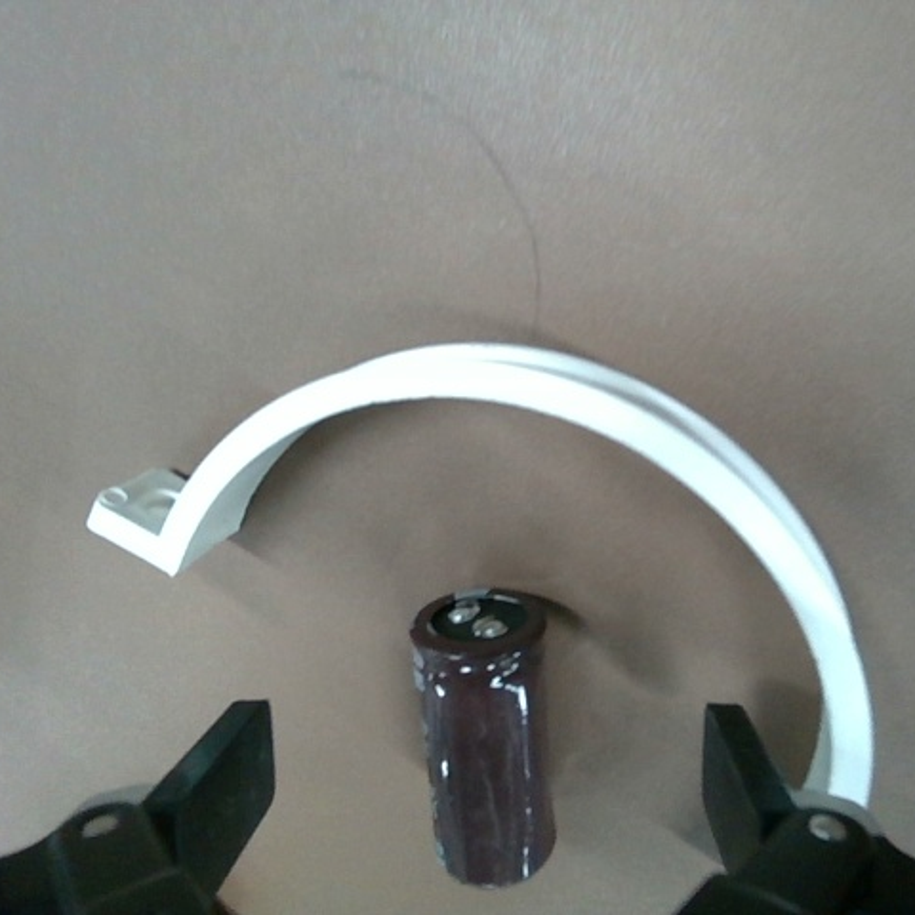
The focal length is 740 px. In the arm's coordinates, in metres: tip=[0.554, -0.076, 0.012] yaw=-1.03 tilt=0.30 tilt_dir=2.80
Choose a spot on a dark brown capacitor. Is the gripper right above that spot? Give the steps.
Dark brown capacitor: at (485, 744)
Where the gripper would land: (487, 744)
Gap right in the image ≈ 0.001 m
Gap up in the image ≈ 0.004 m
Image right, in the arm's axes = (cos(yaw), sin(yaw)) = (cos(-1.03), sin(-1.03)) = (0.515, -0.857)
Image up, in the arm's axes = (-sin(yaw), cos(yaw)) = (0.857, 0.515)
Move = gap right × image right + gap up × image up = 0.001 × (0.515, -0.857) + 0.004 × (0.857, 0.515) = (0.004, 0.001) m
Target = tip + move = (0.554, -0.076) + (0.004, 0.001) = (0.558, -0.075) m
Distance to move = √(0.004² + 0.001²) = 0.004 m
Lined up (within 0.02 m)? 0.004 < 0.02, so yes
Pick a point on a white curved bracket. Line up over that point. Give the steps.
White curved bracket: at (551, 389)
Where the gripper would land: (487, 744)
Gap right in the image ≈ 0.017 m
Gap up in the image ≈ 0.082 m
Image right, in the arm's axes = (cos(yaw), sin(yaw)) = (cos(-1.03), sin(-1.03)) = (0.515, -0.857)
Image up, in the arm's axes = (-sin(yaw), cos(yaw)) = (0.857, 0.515)
Move = gap right × image right + gap up × image up = 0.017 × (0.515, -0.857) + 0.082 × (0.857, 0.515) = (0.079, 0.028) m
Target = tip + move = (0.554, -0.076) + (0.079, 0.028) = (0.633, -0.048) m
Distance to move = √(0.079² + 0.028²) = 0.084 m
Lined up already (within 0.02 m)? 0.084 ≥ 0.02, so no
